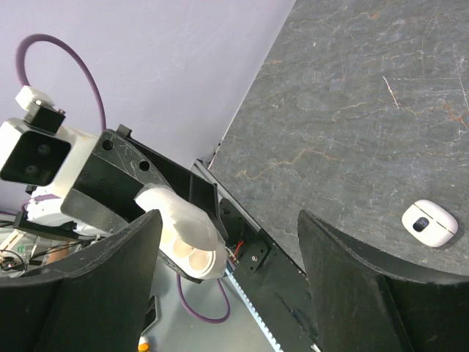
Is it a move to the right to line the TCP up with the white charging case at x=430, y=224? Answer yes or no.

Yes.

